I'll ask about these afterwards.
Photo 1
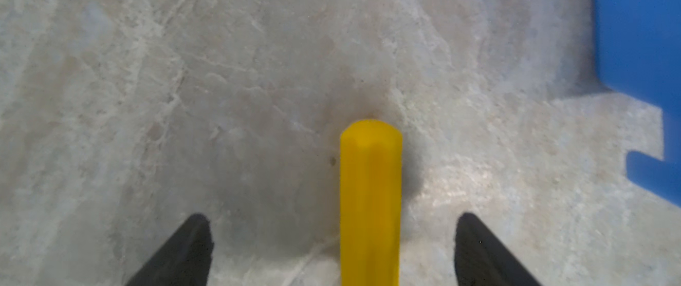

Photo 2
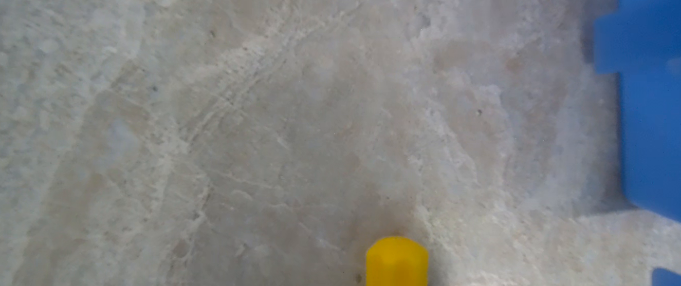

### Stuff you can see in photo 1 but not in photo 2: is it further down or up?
down

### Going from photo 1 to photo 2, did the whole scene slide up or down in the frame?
down

